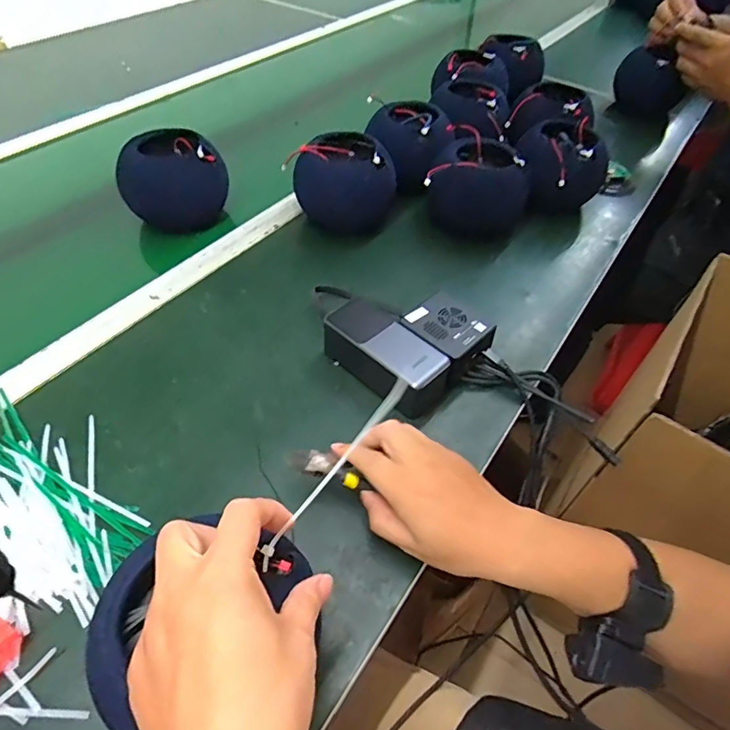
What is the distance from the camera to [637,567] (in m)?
0.364

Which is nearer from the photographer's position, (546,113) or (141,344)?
(141,344)

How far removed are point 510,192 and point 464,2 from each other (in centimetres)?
166.4

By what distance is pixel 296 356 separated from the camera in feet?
1.749

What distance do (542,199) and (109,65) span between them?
3.736 ft

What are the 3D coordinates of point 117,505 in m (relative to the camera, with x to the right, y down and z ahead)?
(-0.204, 0.117, 0.411)

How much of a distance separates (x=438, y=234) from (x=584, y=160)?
0.225 meters

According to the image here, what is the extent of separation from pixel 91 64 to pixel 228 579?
1.384 metres

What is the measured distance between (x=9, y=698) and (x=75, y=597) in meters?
0.065

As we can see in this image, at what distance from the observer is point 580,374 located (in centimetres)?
127.0

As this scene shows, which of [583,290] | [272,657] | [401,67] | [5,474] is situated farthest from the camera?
[401,67]

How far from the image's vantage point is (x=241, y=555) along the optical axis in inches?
9.67

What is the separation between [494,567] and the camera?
35.0 centimetres

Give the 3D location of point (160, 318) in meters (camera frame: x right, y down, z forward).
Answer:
(-0.227, -0.052, 0.559)

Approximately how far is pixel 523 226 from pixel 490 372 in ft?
0.904

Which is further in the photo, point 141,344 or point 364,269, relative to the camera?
point 364,269

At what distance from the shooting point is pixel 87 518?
399 millimetres

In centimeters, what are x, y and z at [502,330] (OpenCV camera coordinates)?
(16.3, -4.1, 58.5)

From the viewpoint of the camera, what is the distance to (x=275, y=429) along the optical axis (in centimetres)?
46.5

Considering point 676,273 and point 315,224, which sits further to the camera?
point 676,273

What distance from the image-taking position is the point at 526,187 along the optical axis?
2.206ft

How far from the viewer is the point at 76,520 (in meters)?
0.395

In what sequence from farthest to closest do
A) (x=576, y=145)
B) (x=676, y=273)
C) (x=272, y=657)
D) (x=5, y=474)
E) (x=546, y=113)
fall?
1. (x=676, y=273)
2. (x=546, y=113)
3. (x=576, y=145)
4. (x=5, y=474)
5. (x=272, y=657)
